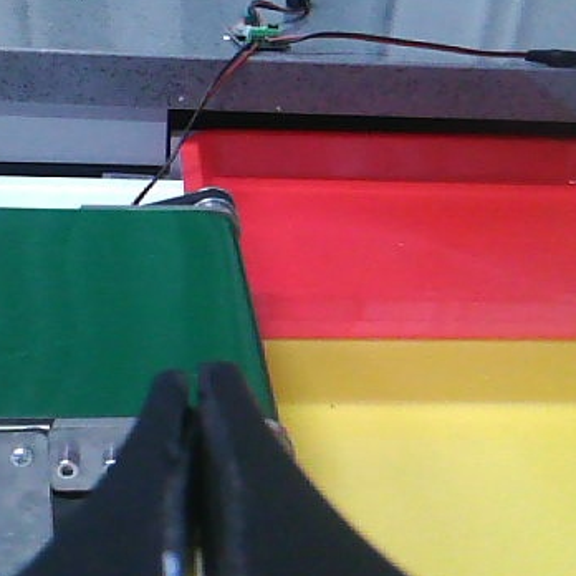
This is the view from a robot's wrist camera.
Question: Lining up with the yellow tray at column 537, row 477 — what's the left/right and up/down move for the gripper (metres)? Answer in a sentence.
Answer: To point right at the yellow tray at column 537, row 477, I need to shift 0.145m right and 0.156m down.

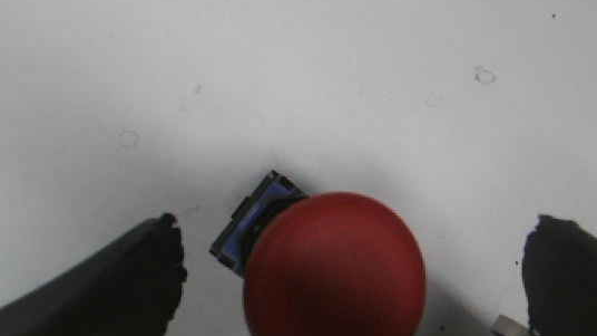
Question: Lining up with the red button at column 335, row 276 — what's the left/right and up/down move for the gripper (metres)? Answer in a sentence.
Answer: To point right at the red button at column 335, row 276, I need to shift 0.004m left and 0.004m up.

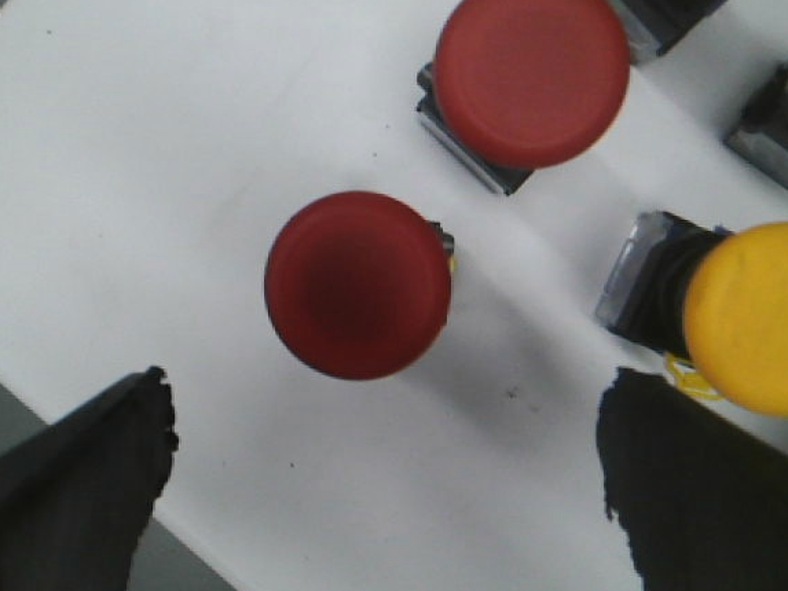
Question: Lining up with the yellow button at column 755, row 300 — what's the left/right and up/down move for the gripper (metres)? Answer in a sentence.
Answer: To point right at the yellow button at column 755, row 300, I need to shift 0.073m right and 0.018m up.

